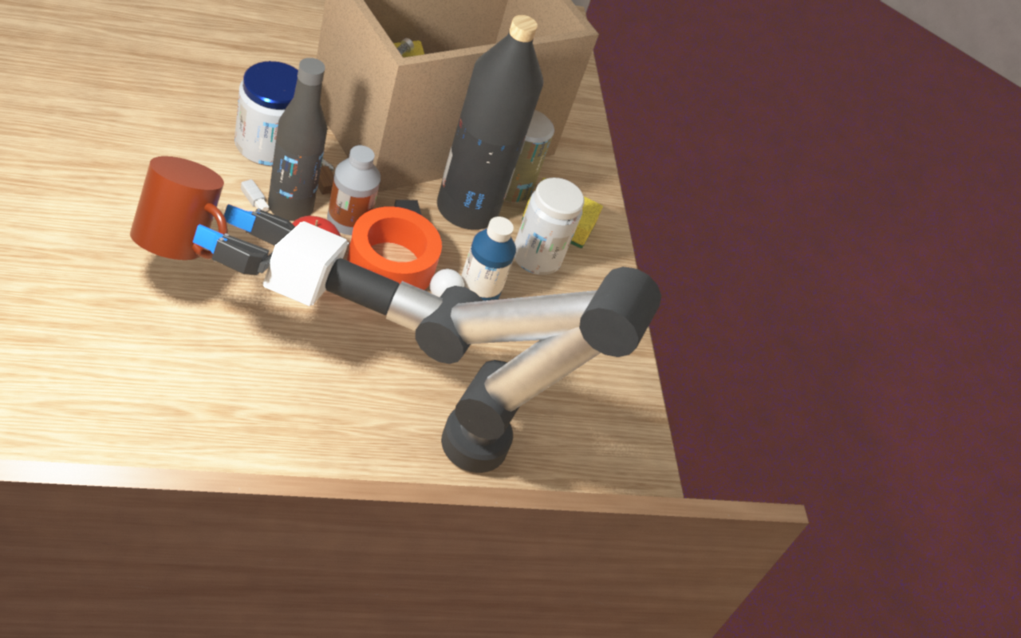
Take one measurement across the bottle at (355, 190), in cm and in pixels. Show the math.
Real size ≈ 5.6 cm
Edge pixels: (333, 186), (377, 194)
Size in pixels = √((377 - 333)² + (194 - 186)²) = 45 px
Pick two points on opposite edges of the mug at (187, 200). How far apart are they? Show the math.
Real size ≈ 11.3 cm
Edge pixels: (170, 259), (198, 163)
Size in pixels = √((198 - 170)² + (259 - 163)²) = 100 px
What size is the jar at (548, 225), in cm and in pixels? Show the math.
Real size ≈ 13.0 cm
Edge pixels: (530, 271), (566, 180)
Size in pixels = √((566 - 530)² + (271 - 180)²) = 98 px
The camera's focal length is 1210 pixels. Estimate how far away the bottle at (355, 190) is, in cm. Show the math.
Distance = focal length · real size / size in pixels = 1210 · 5.6 / 45 = 150.6 cm
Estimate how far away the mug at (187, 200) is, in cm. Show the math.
Distance = focal length · real size / size in pixels = 1210 · 11.3 / 100 = 136.7 cm
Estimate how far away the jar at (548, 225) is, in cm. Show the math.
Distance = focal length · real size / size in pixels = 1210 · 13.0 / 98 = 160.5 cm
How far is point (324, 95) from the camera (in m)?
1.675
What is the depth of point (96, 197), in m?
1.503
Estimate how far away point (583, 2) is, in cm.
203.9
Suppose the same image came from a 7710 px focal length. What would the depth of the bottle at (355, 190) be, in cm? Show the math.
Distance = focal length · real size / size in pixels = 7710 · 5.6 / 45 = 959.5 cm
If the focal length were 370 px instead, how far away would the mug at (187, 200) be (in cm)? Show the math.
Distance = focal length · real size / size in pixels = 370 · 11.3 / 100 = 41.8 cm
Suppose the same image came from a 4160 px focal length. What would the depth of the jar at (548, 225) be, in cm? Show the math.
Distance = focal length · real size / size in pixels = 4160 · 13.0 / 98 = 551.8 cm
